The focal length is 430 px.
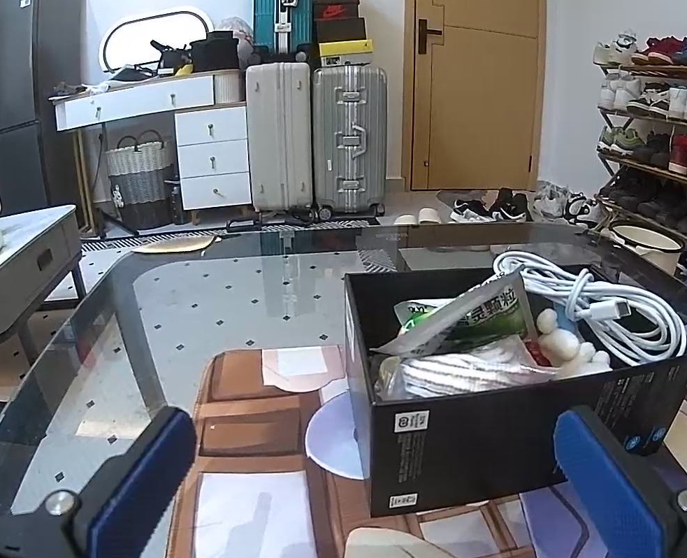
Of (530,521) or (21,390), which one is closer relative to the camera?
(530,521)

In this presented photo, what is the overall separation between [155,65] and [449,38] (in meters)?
1.673

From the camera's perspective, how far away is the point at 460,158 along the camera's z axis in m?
2.556

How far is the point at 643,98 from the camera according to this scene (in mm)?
1326

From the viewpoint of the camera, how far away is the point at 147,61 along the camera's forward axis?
1.899 metres

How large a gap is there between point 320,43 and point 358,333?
202.2 cm

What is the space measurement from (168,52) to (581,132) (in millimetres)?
2304

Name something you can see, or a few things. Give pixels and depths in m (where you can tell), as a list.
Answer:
- coiled white cable [596,310]
- small white plush [565,348]: 0.217 m
- glass table [98,351]
- black cardboard box [470,449]: 0.167 m
- green-and-white sachet [470,319]

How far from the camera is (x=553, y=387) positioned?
6.34 inches

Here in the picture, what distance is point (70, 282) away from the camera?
1.445 meters

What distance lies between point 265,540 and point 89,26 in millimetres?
2761

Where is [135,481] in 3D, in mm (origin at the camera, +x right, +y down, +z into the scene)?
(-44, 41, 74)

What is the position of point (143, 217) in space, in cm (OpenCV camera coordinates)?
(-103.7, -31.9, 203.8)

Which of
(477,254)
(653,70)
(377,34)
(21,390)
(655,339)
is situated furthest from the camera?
(377,34)

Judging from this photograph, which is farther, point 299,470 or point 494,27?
point 494,27

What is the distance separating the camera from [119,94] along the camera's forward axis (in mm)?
1712

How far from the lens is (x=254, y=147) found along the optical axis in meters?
1.925

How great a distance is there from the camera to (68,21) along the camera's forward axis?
1.712m
